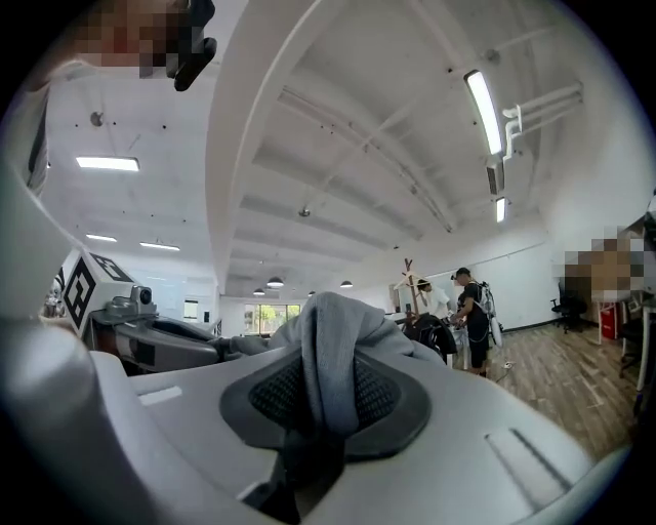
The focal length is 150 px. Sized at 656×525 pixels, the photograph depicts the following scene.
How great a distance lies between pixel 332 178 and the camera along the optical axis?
2744 mm

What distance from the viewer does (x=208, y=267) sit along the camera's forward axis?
508.9cm

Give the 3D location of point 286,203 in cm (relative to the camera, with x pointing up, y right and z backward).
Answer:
(146.9, -96.1, -346.0)

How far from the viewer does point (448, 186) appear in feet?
8.488

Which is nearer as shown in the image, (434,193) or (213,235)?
(213,235)

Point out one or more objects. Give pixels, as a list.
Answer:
- cloth (327, 345)

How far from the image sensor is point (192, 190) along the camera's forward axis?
2.545m

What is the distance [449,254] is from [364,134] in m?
4.502

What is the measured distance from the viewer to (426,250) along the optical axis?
4872mm

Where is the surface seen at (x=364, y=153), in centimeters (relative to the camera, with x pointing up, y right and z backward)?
(169.0, 56.1, -200.0)

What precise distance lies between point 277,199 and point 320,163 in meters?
1.388

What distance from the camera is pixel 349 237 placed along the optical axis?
4837 mm

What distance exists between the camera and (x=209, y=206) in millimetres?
1182

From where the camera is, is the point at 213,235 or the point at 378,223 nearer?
the point at 213,235

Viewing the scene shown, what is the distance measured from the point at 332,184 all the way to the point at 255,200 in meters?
1.777

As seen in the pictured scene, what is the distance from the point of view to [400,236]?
5.217 meters

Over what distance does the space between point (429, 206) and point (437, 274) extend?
95.95 inches

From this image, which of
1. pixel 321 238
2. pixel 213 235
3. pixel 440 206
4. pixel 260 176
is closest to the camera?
pixel 213 235
